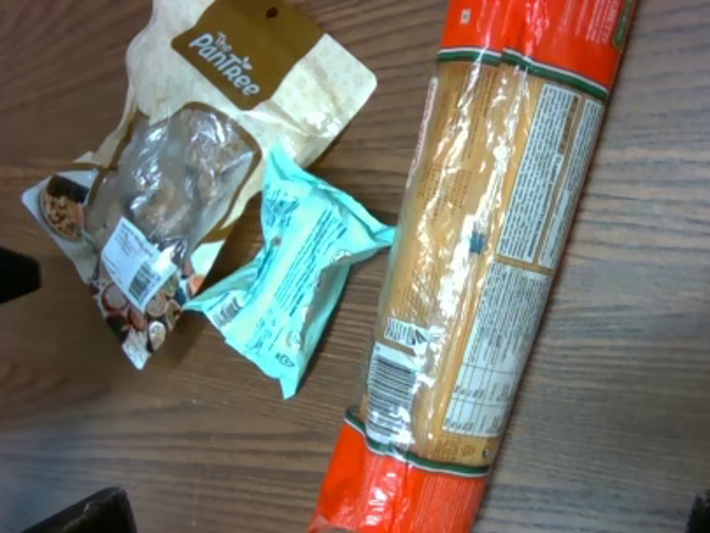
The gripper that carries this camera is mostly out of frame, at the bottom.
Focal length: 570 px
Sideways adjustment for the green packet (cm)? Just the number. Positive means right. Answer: -7.7
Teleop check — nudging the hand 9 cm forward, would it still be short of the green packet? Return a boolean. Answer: True
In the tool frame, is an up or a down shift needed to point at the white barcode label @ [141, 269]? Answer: down
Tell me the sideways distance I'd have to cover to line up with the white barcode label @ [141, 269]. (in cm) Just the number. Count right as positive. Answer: -16.8
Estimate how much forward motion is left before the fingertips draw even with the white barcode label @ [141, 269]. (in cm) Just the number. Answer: 26.0
